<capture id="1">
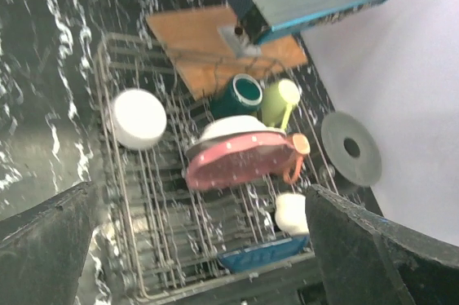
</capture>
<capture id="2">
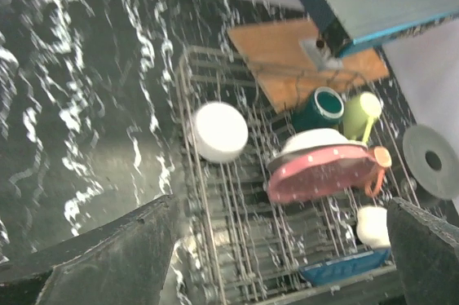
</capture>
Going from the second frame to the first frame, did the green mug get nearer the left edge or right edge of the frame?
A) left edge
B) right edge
A
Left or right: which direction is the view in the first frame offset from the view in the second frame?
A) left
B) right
B
